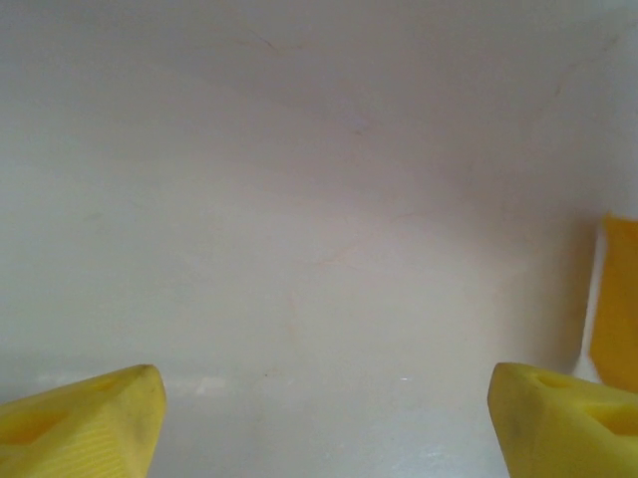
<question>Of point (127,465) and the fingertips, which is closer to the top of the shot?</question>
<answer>the fingertips</answer>
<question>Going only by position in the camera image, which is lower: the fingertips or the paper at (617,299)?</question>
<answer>the fingertips</answer>
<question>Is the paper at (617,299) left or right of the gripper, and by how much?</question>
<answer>19.5 cm to the right</answer>
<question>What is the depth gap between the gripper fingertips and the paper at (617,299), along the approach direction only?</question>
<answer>14.6 cm</answer>
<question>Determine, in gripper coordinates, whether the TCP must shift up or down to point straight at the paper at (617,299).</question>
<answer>down</answer>
